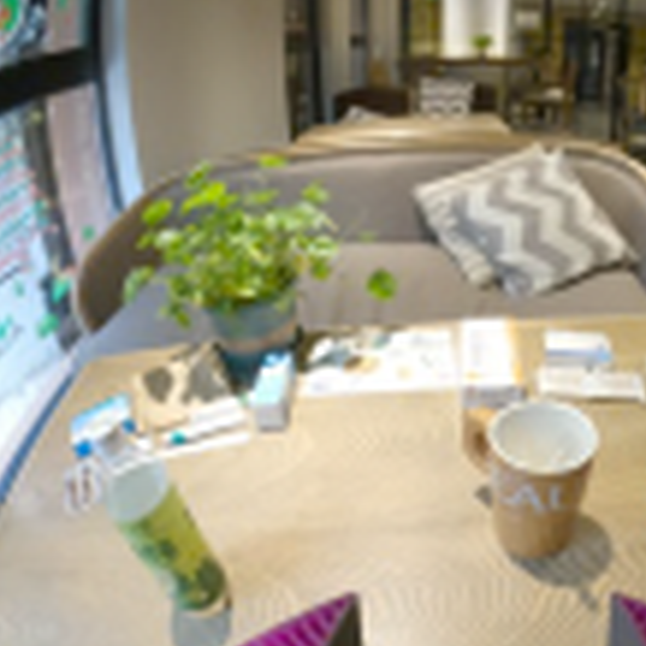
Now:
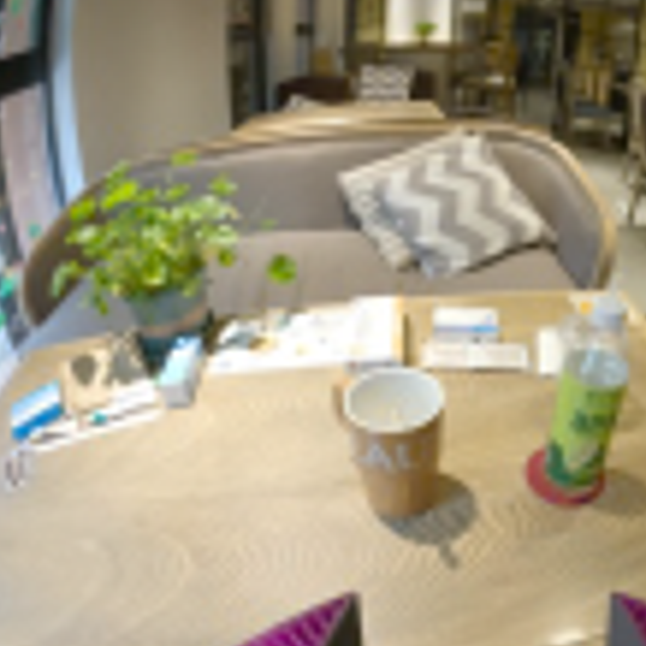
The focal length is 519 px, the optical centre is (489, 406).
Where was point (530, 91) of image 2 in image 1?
[585, 107]
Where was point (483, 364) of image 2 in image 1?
[600, 393]
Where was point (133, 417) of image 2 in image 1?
[218, 439]
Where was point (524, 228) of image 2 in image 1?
[607, 247]
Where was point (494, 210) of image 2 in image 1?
[577, 228]
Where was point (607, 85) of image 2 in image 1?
out of view
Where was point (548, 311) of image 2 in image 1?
out of view
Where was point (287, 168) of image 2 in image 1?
[360, 180]
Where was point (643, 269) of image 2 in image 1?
out of view
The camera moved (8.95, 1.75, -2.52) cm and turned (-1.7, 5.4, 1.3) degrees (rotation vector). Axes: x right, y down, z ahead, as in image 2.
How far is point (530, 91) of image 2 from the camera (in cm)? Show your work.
Same point in image 1: (585, 107)
Lens distortion: too large to triangulate
Depth by eye ≈ 552.3 cm
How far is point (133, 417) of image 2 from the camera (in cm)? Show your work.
Same point in image 1: (218, 439)
Lens distortion: too large to triangulate
Depth by eye ≈ 58.1 cm
